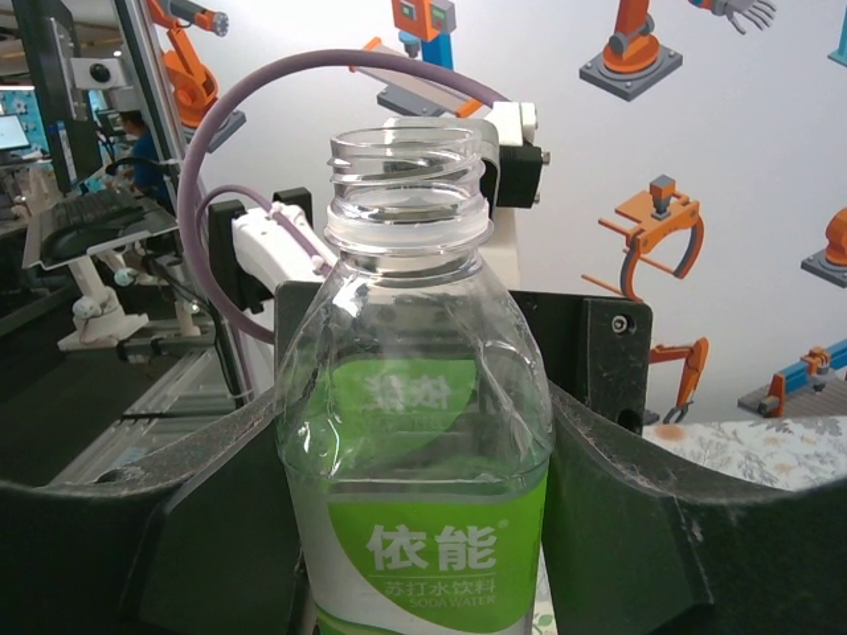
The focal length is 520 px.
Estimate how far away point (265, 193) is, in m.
0.755
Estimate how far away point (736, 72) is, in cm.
63.8
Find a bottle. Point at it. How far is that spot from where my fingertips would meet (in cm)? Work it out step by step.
Where the fingertips would meet: pixel (419, 382), depth ~ 14.9 cm
Bottle: pixel (409, 450), depth ~ 9.2 cm
Forward = object depth - fingertip depth = 9.2 - 14.9 = -5.7 cm
Right of the fingertips ~ -0.1 cm
Down from the fingertips ~ 0.5 cm
Straight-line distance = sqrt(forward**2 + right**2 + down**2) = sqrt((-5.7)**2 + (-0.1)**2 + 0.5**2) = 5.7 cm
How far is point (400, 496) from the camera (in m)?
0.092
